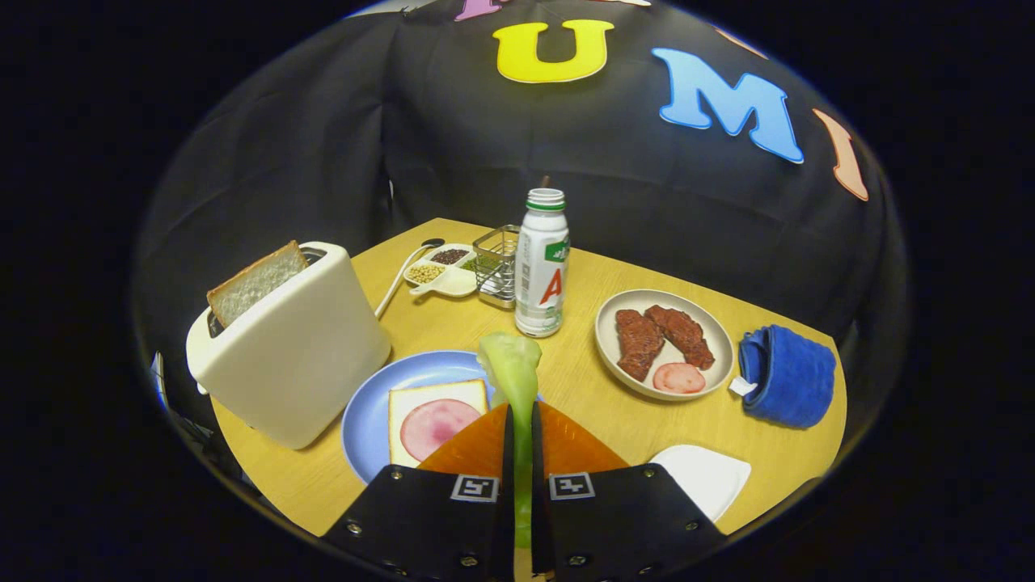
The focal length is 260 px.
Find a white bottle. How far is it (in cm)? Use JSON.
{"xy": [540, 261], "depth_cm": 28.4}
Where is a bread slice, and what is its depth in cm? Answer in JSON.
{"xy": [465, 390], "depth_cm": 20.6}
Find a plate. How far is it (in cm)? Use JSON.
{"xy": [637, 300], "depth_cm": 38.6}
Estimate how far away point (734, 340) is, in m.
0.321
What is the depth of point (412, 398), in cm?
19.6
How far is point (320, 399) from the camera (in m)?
0.184
